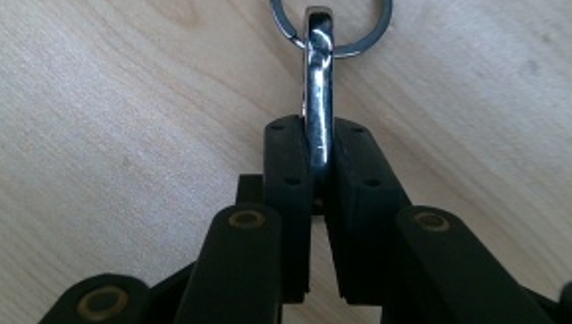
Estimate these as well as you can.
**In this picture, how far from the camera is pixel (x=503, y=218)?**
11.4 cm

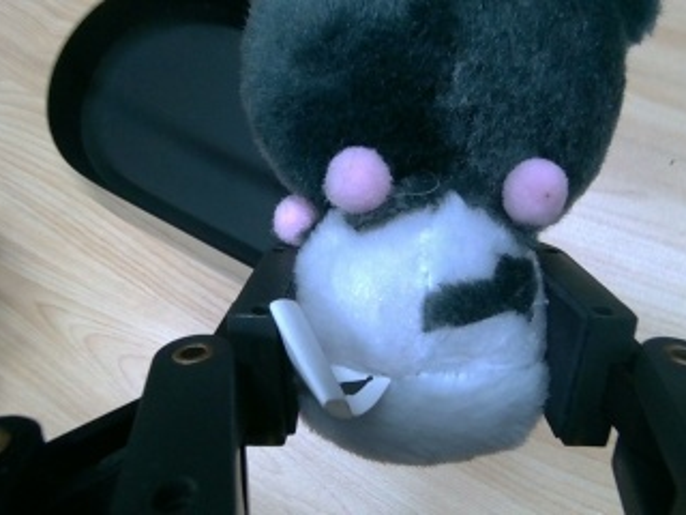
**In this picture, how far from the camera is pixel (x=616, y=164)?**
25.0 cm

